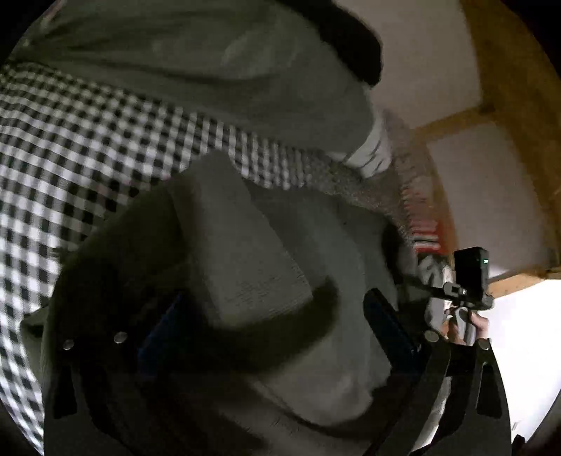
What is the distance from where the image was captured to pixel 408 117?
1169mm

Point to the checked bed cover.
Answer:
(70,147)

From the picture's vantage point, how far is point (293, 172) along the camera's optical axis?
0.977 ft

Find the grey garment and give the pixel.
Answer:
(245,253)

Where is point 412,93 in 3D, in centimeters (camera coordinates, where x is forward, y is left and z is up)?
(96.3, -86.8, 89.9)

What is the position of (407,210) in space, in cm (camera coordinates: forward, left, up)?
(90.3, -63.3, 11.2)

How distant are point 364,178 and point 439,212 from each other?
1.007 meters

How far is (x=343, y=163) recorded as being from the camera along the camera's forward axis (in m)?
0.445

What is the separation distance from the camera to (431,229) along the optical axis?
35.18 inches

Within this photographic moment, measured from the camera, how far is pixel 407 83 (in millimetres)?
897

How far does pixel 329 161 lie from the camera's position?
1.303ft

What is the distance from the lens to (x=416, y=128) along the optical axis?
1.254 m

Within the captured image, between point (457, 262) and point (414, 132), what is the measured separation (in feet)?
4.642

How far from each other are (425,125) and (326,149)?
146.0 cm

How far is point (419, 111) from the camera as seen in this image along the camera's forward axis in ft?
3.613
